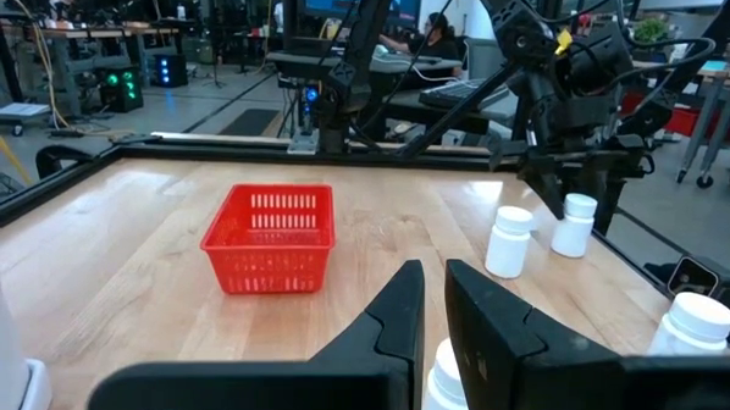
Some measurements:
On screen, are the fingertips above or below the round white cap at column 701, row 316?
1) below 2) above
2
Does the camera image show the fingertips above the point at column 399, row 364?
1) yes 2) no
1
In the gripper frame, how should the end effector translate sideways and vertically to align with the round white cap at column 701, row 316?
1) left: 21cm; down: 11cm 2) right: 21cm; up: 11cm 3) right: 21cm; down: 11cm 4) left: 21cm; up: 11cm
3
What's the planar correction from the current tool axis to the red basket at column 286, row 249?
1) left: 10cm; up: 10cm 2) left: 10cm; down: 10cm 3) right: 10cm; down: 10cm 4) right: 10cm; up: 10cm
2
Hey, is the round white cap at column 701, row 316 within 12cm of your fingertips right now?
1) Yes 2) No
2
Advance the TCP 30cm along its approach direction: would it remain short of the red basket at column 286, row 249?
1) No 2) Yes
1
